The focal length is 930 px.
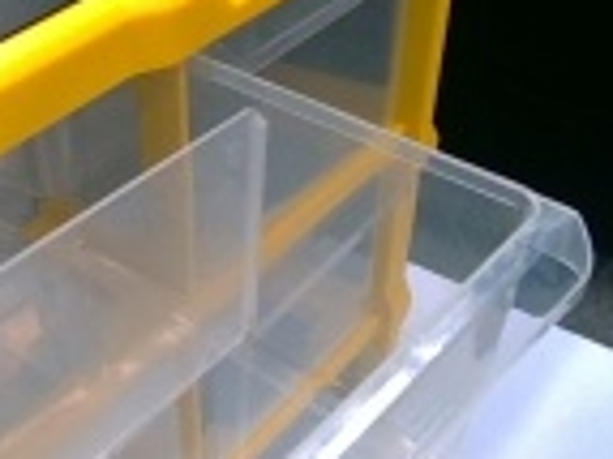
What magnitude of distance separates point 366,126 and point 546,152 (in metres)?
1.316

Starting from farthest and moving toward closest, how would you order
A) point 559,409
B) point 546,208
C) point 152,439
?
1. point 559,409
2. point 152,439
3. point 546,208

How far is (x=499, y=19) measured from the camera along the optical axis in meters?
1.393

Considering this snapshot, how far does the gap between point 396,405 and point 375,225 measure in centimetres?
7.4

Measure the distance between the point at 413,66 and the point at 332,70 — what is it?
4.9 cm

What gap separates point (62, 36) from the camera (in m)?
0.190

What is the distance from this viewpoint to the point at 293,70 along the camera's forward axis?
11.21 inches

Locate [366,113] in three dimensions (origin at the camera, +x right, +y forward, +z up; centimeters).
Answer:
(1.9, 33.6, 4.0)

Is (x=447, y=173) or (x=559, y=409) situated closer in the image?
(x=447, y=173)

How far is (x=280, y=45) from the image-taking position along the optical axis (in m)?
0.247

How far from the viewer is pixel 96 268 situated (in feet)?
0.634

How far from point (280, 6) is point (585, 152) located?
1.265m

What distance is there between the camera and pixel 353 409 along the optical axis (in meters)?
0.142

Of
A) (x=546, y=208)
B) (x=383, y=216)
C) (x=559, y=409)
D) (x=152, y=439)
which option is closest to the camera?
(x=546, y=208)

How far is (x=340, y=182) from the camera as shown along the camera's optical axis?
216 millimetres

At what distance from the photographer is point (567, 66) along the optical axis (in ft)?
4.540

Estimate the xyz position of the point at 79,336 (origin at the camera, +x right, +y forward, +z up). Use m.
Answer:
(-0.050, 0.200, -0.024)

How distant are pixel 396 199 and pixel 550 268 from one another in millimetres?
39

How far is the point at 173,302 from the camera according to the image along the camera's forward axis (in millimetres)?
224

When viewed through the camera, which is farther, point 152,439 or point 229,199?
point 152,439

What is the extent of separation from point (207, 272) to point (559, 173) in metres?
1.319

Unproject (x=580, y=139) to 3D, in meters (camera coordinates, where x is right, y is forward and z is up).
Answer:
(0.375, 1.437, 0.124)

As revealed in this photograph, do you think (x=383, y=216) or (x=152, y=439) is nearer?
(x=383, y=216)
